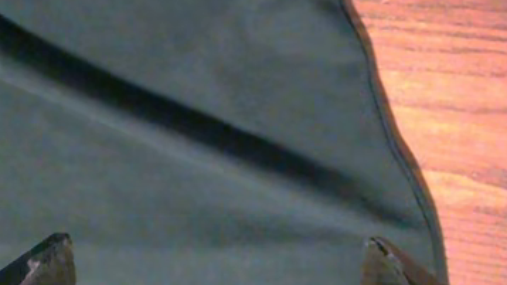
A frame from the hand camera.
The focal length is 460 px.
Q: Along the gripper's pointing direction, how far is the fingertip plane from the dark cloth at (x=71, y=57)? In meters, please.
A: 0.176
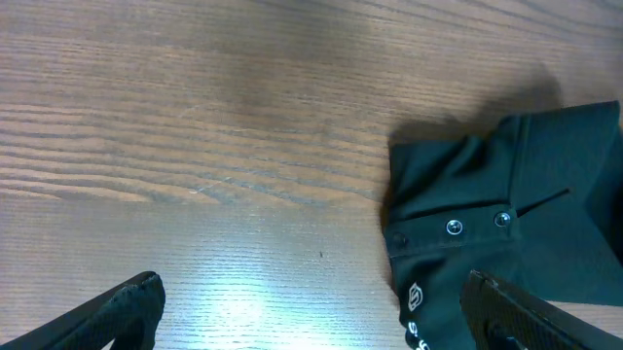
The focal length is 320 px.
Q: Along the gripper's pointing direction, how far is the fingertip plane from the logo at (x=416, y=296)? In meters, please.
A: 0.128
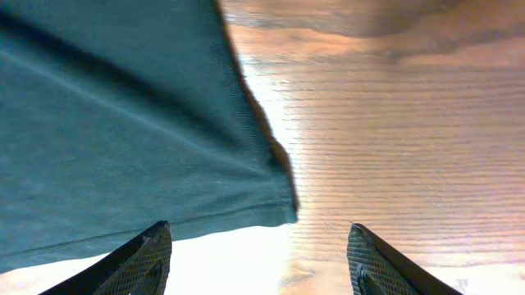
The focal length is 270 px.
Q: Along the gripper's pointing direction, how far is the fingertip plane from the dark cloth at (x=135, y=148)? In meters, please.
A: 0.084
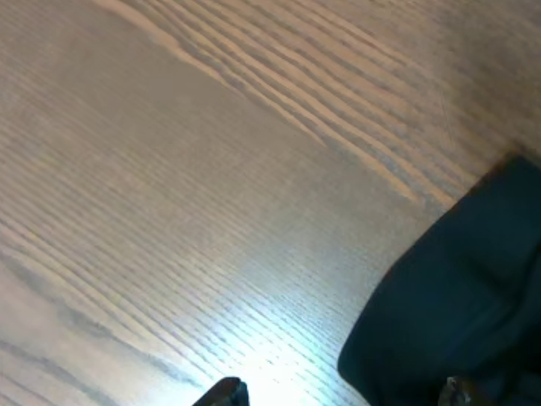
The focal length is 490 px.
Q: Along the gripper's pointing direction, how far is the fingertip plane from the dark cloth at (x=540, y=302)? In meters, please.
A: 0.185
